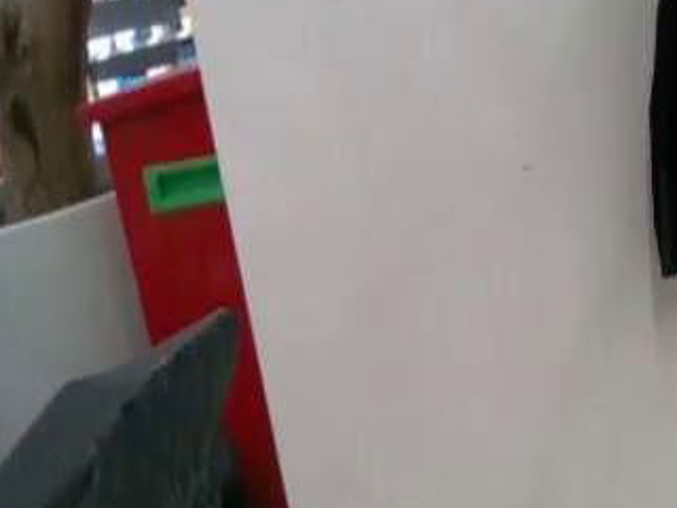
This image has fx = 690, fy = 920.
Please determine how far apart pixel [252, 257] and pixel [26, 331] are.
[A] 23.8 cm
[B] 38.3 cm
B
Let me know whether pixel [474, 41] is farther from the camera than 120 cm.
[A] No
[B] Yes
A
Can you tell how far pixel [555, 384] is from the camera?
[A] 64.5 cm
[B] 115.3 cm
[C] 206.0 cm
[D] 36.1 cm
A
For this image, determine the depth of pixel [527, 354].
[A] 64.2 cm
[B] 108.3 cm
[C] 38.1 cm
A
